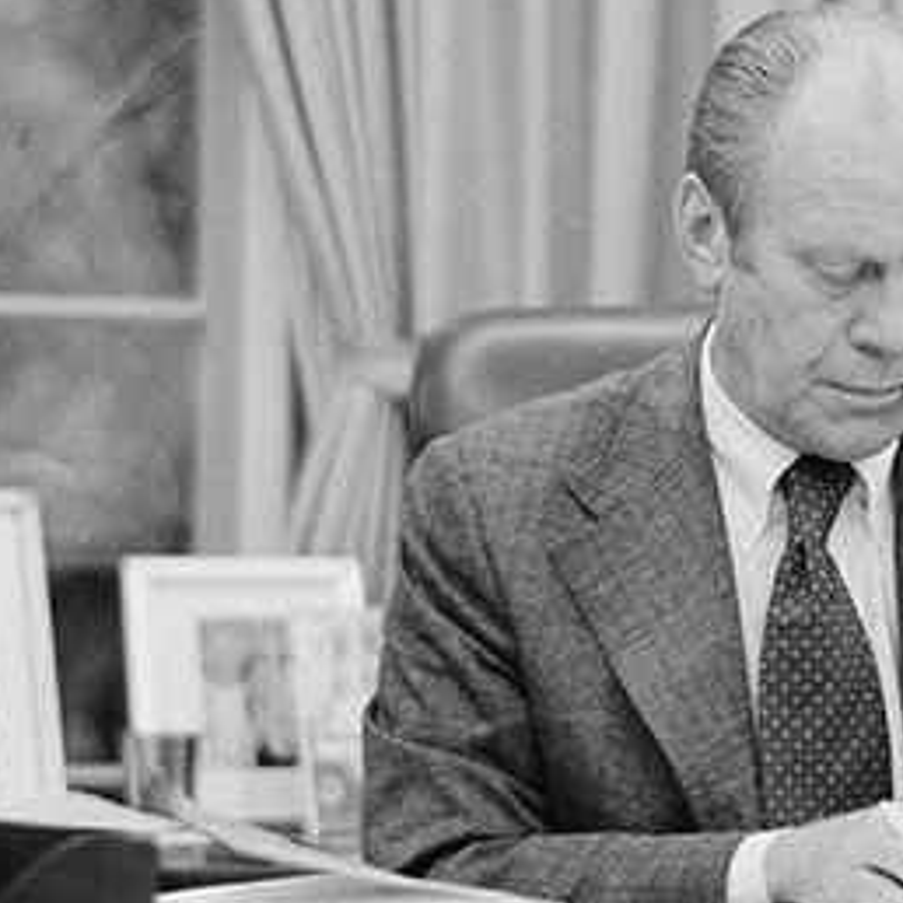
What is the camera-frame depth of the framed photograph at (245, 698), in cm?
432.7
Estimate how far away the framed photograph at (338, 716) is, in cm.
430.0
